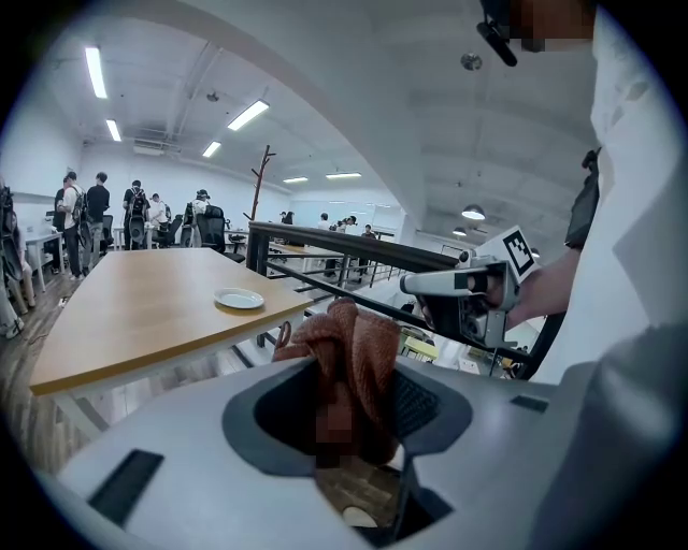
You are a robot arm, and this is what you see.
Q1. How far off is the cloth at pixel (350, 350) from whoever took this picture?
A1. 0.09 meters

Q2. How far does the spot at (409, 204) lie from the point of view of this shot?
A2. 4.06 meters

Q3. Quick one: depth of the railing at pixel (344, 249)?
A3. 0.65 meters

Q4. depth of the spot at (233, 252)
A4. 2.31 meters

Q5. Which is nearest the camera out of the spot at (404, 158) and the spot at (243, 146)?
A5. The spot at (404, 158)

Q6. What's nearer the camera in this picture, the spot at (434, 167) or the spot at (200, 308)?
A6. The spot at (200, 308)

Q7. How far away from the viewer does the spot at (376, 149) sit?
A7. 1.95 meters

